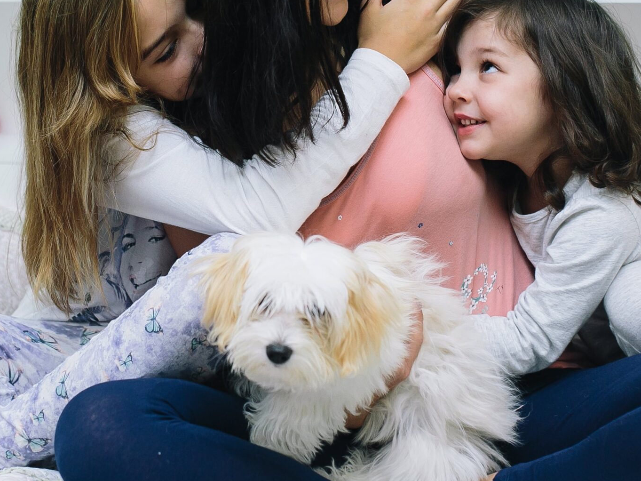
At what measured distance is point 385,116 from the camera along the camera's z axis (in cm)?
107

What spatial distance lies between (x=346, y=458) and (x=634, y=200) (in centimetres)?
43

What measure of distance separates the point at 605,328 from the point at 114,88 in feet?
2.16

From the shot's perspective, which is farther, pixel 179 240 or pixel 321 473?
pixel 179 240

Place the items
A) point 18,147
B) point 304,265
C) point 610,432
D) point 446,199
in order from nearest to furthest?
point 304,265 → point 610,432 → point 446,199 → point 18,147

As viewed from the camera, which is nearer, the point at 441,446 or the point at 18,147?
the point at 441,446

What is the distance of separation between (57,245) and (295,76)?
1.11 ft

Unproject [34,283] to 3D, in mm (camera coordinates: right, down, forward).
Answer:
(-342, 51, 1158)

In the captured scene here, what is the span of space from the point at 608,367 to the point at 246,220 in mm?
430

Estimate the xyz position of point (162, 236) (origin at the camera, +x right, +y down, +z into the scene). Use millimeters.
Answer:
(-201, -6, 1227)

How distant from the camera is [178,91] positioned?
3.63 ft

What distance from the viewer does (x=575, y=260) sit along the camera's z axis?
1.06 meters

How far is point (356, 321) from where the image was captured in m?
0.78

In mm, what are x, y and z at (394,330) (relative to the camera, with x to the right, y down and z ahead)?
(64, 77, 840)

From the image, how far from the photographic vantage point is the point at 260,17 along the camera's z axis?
1017mm

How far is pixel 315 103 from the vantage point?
108 centimetres

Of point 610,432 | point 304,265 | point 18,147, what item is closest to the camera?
point 304,265

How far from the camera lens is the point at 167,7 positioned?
105 centimetres

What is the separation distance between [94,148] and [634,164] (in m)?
0.60

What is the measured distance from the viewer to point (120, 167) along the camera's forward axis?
108cm

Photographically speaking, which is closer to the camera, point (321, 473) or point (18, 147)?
point (321, 473)

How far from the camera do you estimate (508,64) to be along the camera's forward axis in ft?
3.58

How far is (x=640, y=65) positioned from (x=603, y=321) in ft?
1.31
